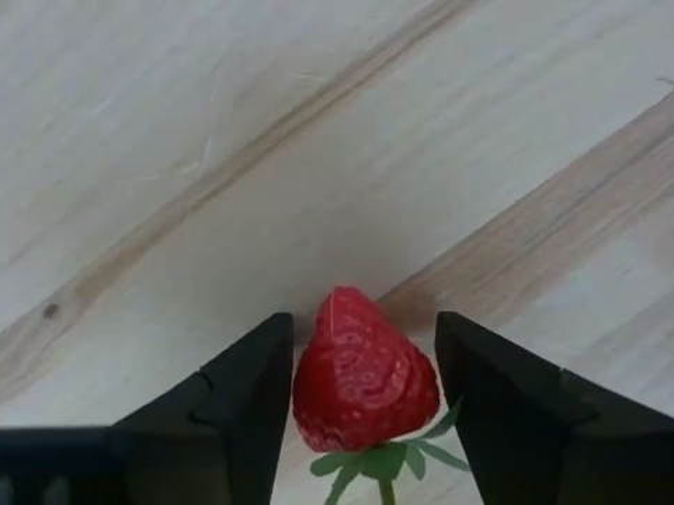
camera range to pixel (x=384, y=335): 0.096 metres
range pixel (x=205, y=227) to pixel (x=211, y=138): 0.019 metres
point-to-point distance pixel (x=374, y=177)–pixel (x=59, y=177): 0.066 metres
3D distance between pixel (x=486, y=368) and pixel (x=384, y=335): 0.023 metres
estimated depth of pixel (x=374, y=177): 0.100 metres
